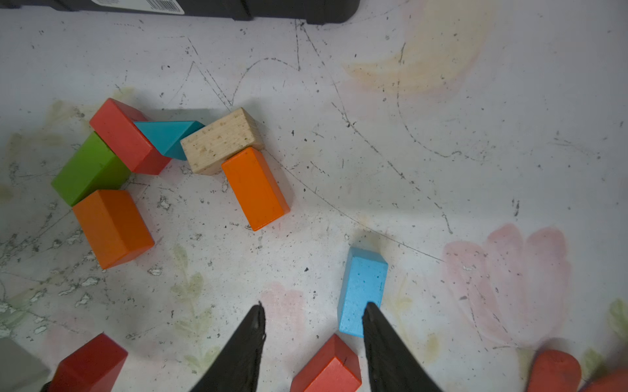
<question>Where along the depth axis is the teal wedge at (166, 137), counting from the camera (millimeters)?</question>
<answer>186 millimeters</answer>
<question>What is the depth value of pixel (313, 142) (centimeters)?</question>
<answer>20.6 centimeters</answer>
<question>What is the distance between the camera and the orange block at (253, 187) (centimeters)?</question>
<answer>18.0 centimeters</answer>
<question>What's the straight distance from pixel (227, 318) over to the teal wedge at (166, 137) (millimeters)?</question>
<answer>163 millimeters</answer>
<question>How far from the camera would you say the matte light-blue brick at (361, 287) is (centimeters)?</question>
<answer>17.3 centimeters</answer>
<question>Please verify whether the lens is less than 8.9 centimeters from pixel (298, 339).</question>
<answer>no</answer>
